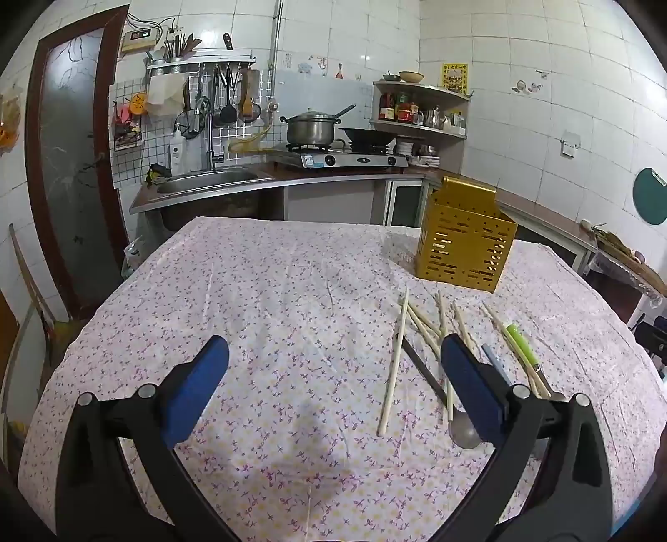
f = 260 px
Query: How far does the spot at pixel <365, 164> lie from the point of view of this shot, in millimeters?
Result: 1247 millimeters
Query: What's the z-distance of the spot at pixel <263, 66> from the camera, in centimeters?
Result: 111.9 centimeters
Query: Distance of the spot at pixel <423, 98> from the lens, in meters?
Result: 1.640 meters
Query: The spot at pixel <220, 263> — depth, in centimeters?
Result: 39.8 centimeters
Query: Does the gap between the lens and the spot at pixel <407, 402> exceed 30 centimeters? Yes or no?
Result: No
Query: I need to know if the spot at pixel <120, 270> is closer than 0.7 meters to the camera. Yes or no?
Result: No
